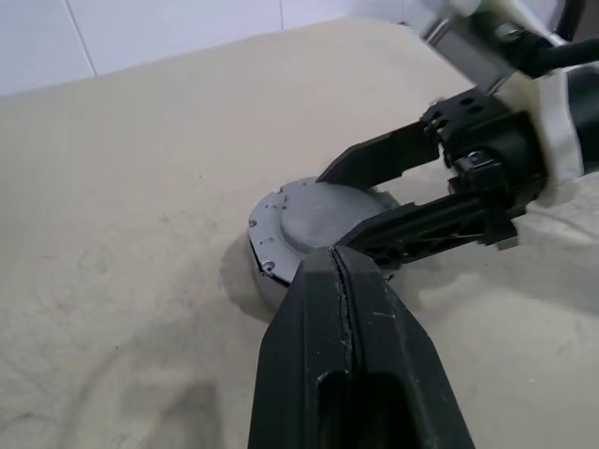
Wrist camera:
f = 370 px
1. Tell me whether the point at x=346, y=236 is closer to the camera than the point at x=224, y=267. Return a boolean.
true
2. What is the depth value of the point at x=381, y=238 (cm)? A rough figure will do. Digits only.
15
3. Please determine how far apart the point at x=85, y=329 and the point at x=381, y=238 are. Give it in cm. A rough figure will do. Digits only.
16
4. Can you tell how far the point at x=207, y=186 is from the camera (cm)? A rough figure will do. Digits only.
29
